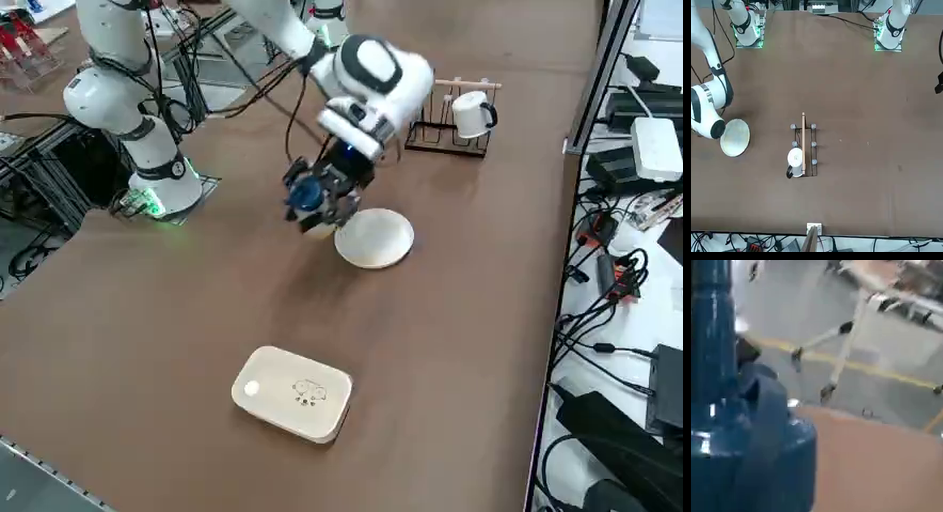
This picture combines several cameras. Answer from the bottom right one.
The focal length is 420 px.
Is it more than 10 m from the camera to the spot at (830, 277)? (yes/no)
No.
Is it more than 2.2 m from the camera to the spot at (772, 327)? (yes/no)
Yes.
Is it more than 7 m from the camera to the spot at (929, 345)? (yes/no)
No.
Is it more than 4 m from the camera to the spot at (868, 271)? (yes/no)
No.
